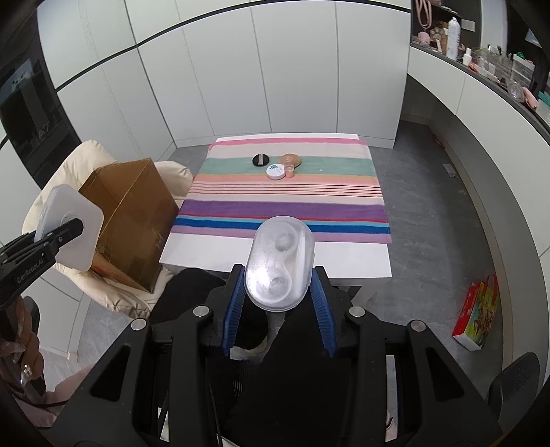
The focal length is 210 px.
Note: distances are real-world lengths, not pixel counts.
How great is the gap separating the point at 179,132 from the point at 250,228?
150.1 centimetres

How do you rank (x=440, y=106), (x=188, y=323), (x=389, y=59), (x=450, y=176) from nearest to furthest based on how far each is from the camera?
(x=188, y=323)
(x=389, y=59)
(x=450, y=176)
(x=440, y=106)

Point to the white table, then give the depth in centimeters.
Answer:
(343, 261), 42.5 centimeters

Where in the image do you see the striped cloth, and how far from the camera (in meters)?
(282,206), 0.532 meters

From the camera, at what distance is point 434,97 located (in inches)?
51.35

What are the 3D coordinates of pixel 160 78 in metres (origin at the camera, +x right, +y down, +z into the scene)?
(-0.862, -1.043, 1.152)

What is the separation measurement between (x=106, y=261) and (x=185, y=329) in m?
0.420

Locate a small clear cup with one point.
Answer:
[289,170]

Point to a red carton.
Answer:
(476,316)

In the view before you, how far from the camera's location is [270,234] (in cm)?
13.4

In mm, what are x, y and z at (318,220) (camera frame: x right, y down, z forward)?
(100, 5, 495)

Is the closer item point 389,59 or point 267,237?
point 267,237

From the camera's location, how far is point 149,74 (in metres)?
1.121

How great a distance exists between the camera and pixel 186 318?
0.070 meters

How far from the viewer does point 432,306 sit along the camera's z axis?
68.6 cm

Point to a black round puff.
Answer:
(260, 160)

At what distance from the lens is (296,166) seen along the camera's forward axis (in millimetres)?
619

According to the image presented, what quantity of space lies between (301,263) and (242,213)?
0.426m

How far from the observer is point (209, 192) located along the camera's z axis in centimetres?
59.7

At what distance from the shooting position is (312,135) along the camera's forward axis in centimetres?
71.6

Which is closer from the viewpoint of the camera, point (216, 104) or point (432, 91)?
point (432, 91)

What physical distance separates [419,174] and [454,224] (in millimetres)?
425
